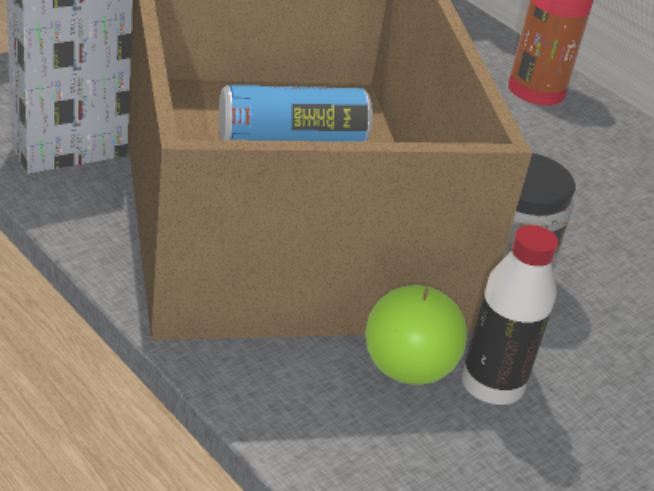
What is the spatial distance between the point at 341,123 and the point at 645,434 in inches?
15.63

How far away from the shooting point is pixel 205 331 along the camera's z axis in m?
0.93

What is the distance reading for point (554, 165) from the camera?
0.99m

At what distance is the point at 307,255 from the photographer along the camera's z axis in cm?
89.7

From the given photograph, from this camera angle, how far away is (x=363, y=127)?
1.13m

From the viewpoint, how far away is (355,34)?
3.992ft

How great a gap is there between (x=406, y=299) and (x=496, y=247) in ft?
0.28

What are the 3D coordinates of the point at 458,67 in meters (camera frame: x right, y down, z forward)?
(0.105, -0.142, 0.996)

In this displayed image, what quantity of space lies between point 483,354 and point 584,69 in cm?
67.4

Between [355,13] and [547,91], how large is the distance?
0.715 feet

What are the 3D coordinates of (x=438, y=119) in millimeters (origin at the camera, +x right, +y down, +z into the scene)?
(94, -106, 1045)

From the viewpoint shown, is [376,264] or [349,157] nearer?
[349,157]

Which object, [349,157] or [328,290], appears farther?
[328,290]

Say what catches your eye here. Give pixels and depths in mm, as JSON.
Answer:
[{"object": "bottle", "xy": [554, 24], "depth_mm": 1222}, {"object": "can", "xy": [295, 114], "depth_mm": 1111}, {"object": "box", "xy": [69, 53], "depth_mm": 1013}]

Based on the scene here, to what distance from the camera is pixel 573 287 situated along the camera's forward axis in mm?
1040

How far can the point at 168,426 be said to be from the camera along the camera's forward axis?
2050 millimetres

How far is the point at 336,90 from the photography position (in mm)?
1133
